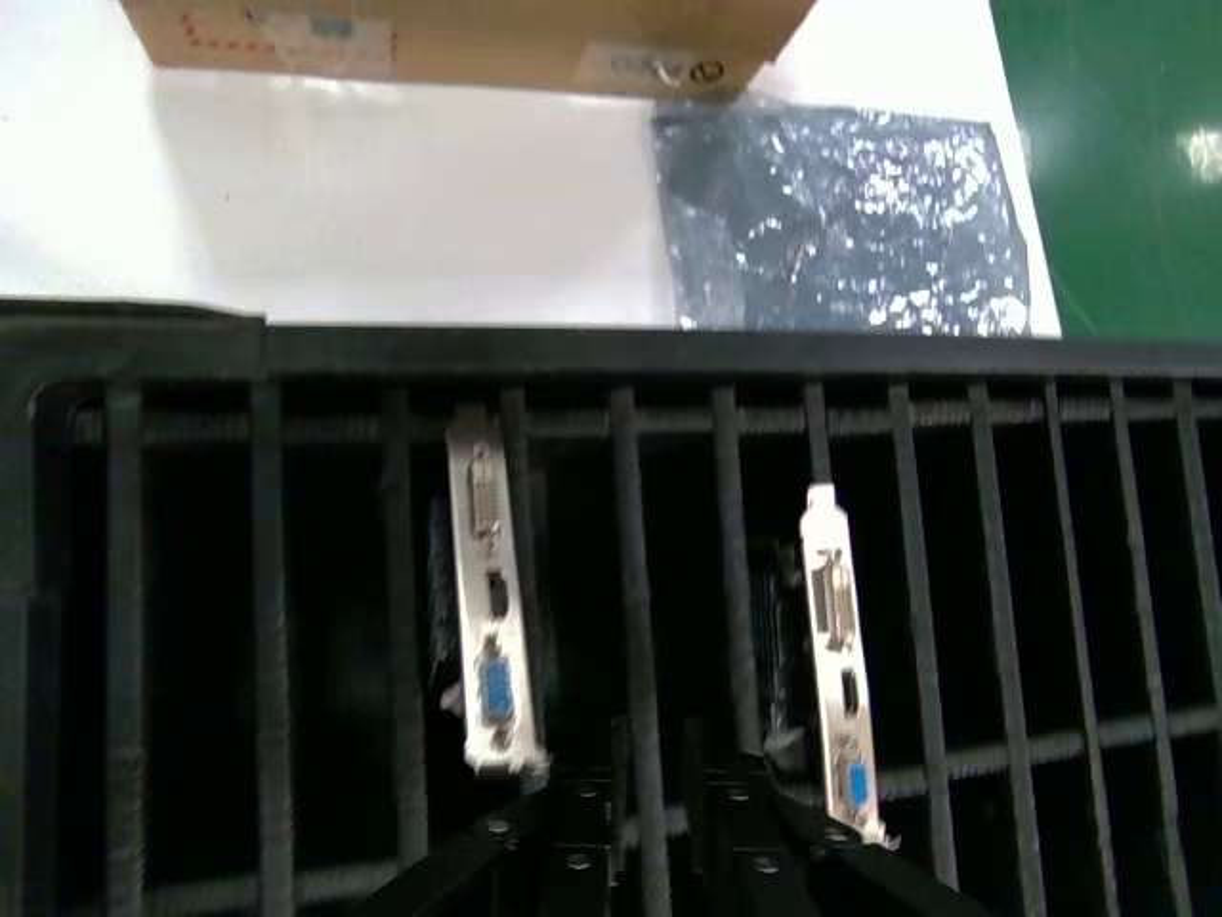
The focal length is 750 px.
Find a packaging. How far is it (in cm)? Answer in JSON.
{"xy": [680, 48], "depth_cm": 36.2}
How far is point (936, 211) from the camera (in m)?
0.441
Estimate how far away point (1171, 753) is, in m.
0.321
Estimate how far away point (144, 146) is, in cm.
33.3
